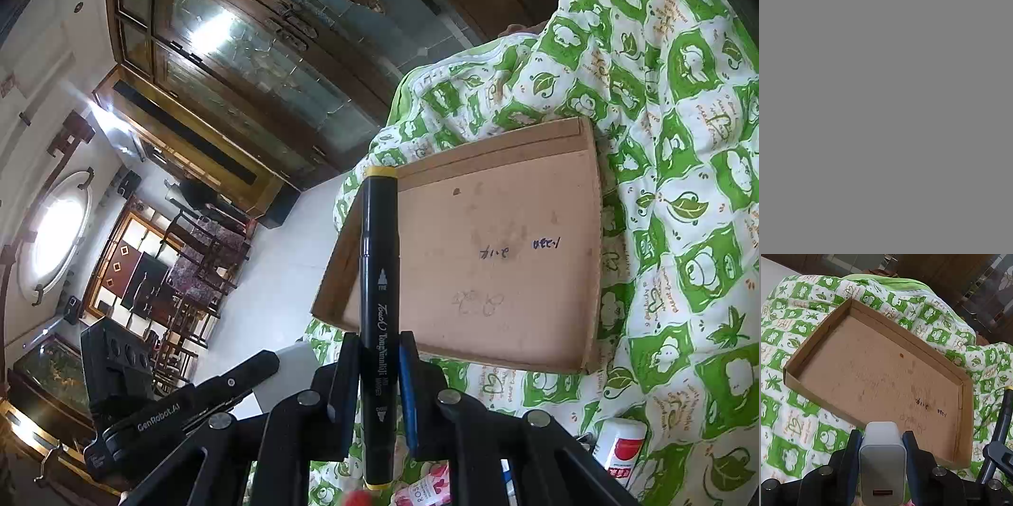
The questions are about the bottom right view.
* **the spot at pixel (1008, 366)/the spot at pixel (779, 450) closer to camera:** spot at pixel (779, 450)
* **estimated 3D distance, the spot at pixel (886, 298) to the spot at pixel (1008, 366) (inches):** 12
* **range to the spot at pixel (838, 489) (inches):** 3
